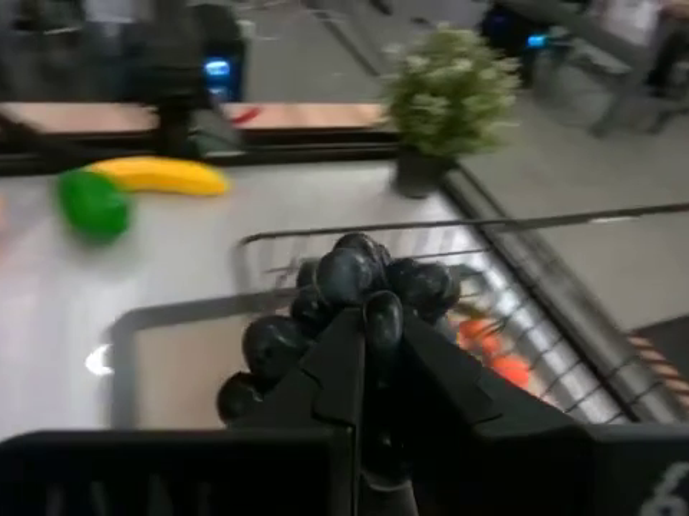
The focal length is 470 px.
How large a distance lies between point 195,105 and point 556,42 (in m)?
3.983

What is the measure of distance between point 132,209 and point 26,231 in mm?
107

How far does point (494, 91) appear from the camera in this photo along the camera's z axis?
1.760ft

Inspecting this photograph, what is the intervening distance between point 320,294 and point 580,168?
2947 mm

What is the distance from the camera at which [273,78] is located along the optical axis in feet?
8.900

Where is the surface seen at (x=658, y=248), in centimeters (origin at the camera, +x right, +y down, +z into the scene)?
(147.0, -4.4, 217.4)

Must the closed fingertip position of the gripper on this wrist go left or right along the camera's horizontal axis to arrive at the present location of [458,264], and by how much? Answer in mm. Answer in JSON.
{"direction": "right", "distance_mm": 131}

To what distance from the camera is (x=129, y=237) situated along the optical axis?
1.665 feet

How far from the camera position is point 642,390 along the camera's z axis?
18.45 inches

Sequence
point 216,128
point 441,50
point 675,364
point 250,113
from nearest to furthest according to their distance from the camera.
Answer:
point 441,50 < point 216,128 < point 250,113 < point 675,364

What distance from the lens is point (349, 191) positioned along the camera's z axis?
2.127ft

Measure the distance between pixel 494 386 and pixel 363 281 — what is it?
5.2 centimetres

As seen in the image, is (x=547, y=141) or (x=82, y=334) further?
(x=547, y=141)

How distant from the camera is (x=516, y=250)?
1.986ft

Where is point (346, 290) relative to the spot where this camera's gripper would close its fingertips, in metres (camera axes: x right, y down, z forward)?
(-0.009, -0.010, 0.005)

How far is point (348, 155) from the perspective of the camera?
0.700 metres

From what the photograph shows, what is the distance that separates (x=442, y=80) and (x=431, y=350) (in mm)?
509

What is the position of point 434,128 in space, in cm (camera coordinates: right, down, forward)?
(10.7, -15.5, 55.6)

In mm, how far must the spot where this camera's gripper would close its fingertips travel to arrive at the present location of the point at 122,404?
340

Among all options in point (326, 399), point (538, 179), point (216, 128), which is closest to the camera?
point (326, 399)

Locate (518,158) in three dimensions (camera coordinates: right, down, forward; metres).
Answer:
(0.991, -0.567, 2.644)

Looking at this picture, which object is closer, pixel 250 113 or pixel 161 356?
pixel 161 356

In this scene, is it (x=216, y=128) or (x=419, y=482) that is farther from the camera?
(x=216, y=128)

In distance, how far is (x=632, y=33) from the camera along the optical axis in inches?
118.48

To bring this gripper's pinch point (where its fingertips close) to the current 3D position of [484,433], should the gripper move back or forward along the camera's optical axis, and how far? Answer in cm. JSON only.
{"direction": "back", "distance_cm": 5.3}

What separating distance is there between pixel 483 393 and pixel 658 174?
335.2 cm

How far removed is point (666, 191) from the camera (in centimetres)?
264.7
